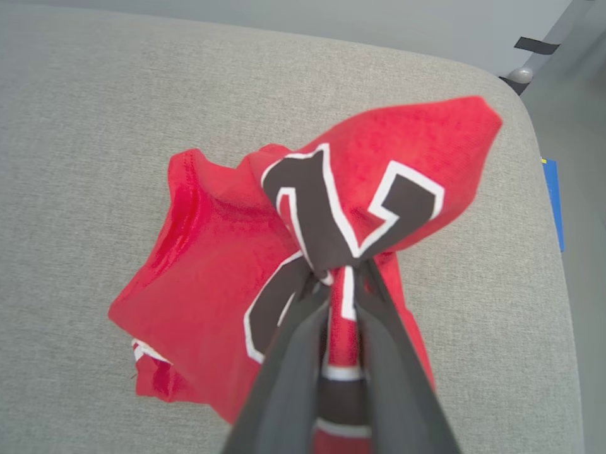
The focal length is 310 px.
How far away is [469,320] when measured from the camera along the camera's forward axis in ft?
0.775

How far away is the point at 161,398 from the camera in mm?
208

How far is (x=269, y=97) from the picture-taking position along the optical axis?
0.982 feet

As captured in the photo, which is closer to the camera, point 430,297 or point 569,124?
point 430,297

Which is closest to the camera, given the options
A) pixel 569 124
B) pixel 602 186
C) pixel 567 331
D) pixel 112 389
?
pixel 112 389

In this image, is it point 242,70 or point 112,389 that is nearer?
point 112,389

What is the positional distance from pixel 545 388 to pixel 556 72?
1.437m

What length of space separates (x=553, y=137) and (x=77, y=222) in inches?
51.90

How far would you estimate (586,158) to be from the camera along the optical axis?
3.118 feet

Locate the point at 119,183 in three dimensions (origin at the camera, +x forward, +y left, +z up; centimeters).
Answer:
(25.7, 14.6, 3.5)

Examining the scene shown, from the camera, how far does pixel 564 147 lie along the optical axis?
0.966 meters

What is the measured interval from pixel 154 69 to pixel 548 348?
43.3 cm

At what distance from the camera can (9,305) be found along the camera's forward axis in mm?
225

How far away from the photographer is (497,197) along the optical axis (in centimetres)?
27.9

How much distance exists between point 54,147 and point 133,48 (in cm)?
13.1

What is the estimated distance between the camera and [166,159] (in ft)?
0.875

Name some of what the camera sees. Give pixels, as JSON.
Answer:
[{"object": "garment", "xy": [211, 278]}]

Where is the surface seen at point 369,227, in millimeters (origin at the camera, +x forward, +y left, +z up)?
(88, -19, 0)
